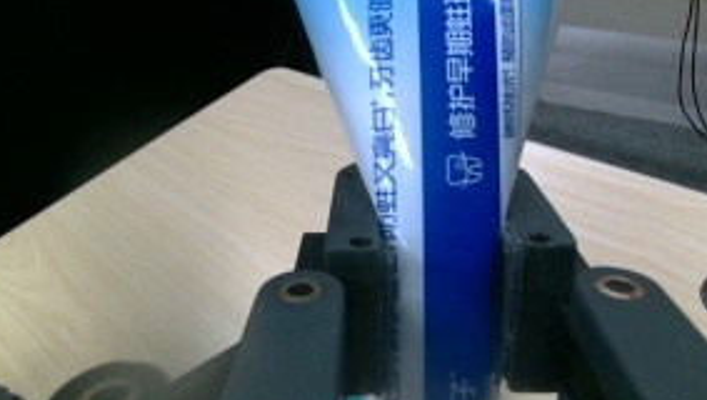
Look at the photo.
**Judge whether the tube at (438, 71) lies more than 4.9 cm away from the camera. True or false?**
true

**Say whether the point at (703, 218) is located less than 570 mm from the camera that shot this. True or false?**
true

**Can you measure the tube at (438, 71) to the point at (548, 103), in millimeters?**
1647

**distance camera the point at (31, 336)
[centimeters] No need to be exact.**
43

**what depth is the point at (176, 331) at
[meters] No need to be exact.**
0.40

